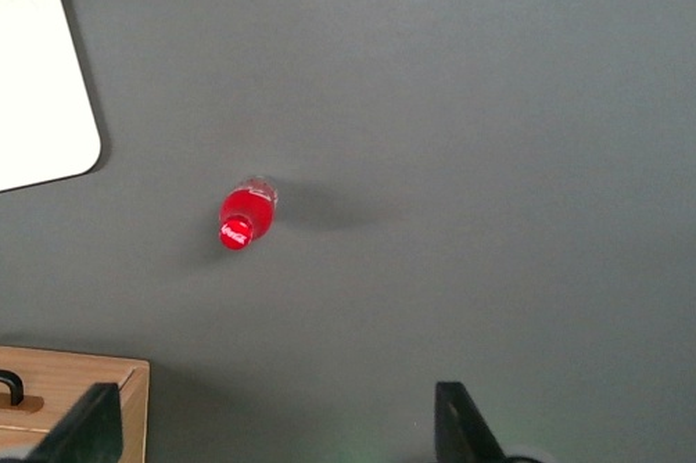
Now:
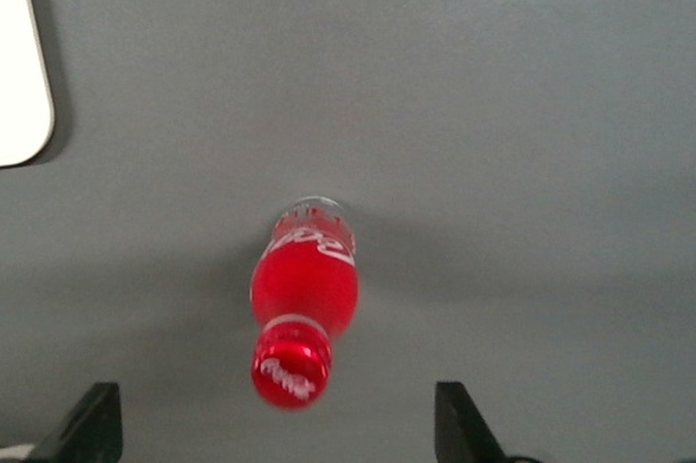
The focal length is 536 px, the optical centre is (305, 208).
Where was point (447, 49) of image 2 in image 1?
[316, 86]
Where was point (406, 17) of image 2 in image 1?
[292, 71]
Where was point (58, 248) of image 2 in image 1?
[107, 221]
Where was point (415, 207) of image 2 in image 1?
[310, 176]
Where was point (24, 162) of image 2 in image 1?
[83, 173]
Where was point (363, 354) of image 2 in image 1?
[292, 266]
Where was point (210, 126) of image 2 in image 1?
[189, 141]
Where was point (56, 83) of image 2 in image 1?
[100, 125]
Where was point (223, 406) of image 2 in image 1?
[213, 308]
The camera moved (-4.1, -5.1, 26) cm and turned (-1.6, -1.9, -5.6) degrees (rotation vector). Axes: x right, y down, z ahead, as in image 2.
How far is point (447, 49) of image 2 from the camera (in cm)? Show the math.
Same point in image 1: (316, 86)
Lens distortion: small
With the camera's turn undone = (316, 86) rotated by (1.6, 1.9, 5.6) degrees = (347, 73)
Shift in x = 347 − 447 = -100 px
Pixels from centre = 347 − 305 = 42 px
Depth = (focal length × move right − pixels from centre × move ahead) ÷ shift = (536 × (-4.1) − 42 × 26) ÷ (-100) = (-2197.6 − 1092) ÷ (-100) = -3289.6 ÷ (-100) = 32.9 cm
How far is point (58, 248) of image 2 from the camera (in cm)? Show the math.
Same point in image 1: (107, 221)
Lens distortion: small
With the camera's turn undone = (107, 221) rotated by (1.6, 1.9, 5.6) degrees = (127, 188)
Shift in x = 127 − 58 = 69 px
Pixels from centre = 127 − 305 = -178 px
Depth = (focal length × move right − pixels from centre × move ahead) ÷ shift = (536 × (-4.1) − (-178) × 26) ÷ 69 = (-2197.6 − (-4628)) ÷ 69 = 2430.4 ÷ 69 = 35.2 cm
